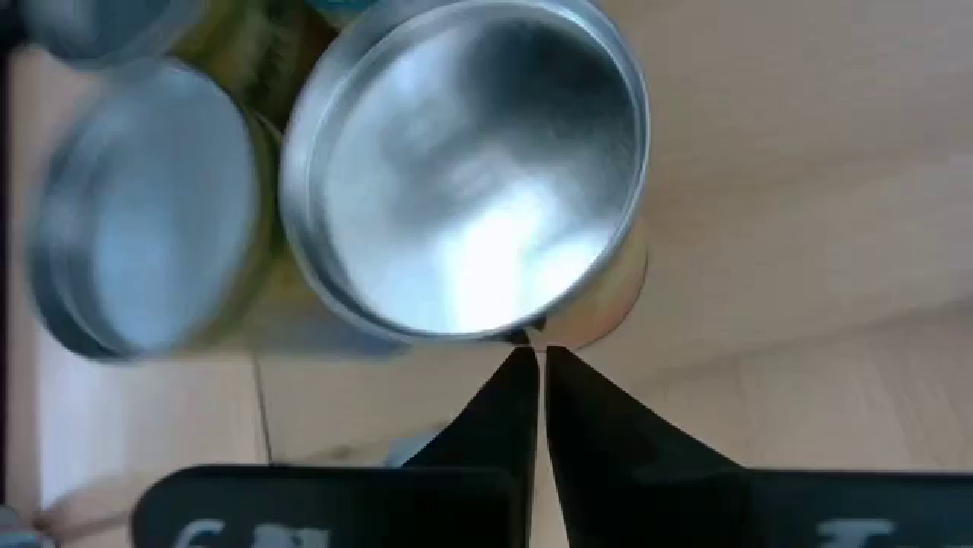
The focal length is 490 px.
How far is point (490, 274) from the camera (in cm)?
9.2
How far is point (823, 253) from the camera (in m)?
0.153
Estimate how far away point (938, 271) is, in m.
0.143
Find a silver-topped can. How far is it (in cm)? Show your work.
Pixel: (462, 174)
Edge pixels: (281, 162), (645, 175)
Apparent size = sqrt((645 - 281)^2 + (175 - 162)^2) = 364 px
True size: about 7.2 cm
Depth = focal length * true size / apparent size = 490 * 7.2 / 364 = 9.7 cm
